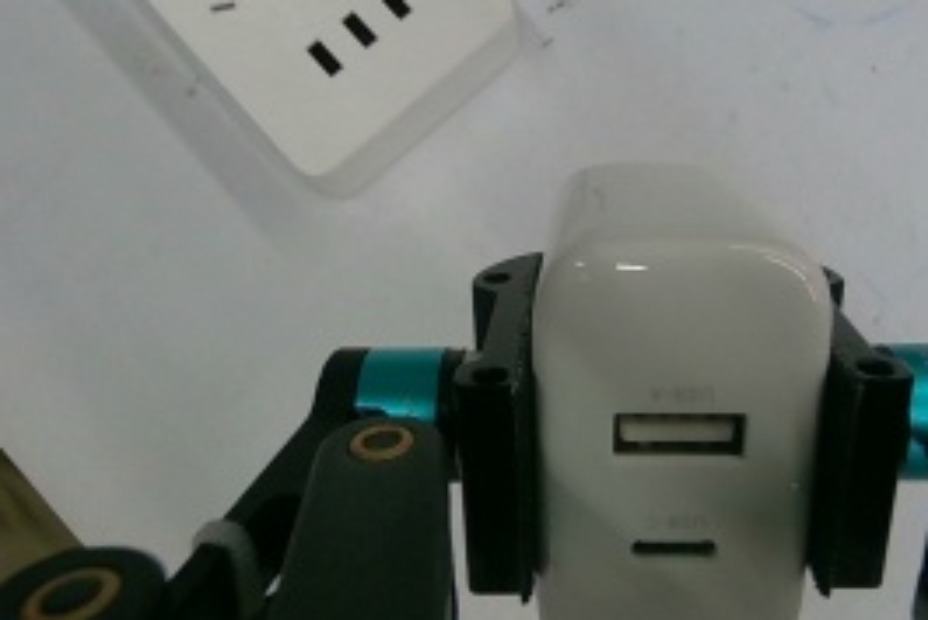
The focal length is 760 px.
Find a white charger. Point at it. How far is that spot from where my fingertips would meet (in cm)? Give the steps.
Where the fingertips would meet: pixel (630, 316), depth: about 11.2 cm
White charger: pixel (681, 299), depth: about 7.7 cm
Forward = object depth - fingertip depth = 7.7 - 11.2 = -3.5 cm
Right of the fingertips: about 0.2 cm
Down from the fingertips: about -0.4 cm
Straight-line distance = sqrt(forward^2 + right^2 + down^2) = sqrt((-3.5)^2 + 0.2^2 + (-0.4)^2) = 3.5 cm
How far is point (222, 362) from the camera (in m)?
0.25
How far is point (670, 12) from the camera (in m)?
0.27
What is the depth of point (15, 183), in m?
0.26
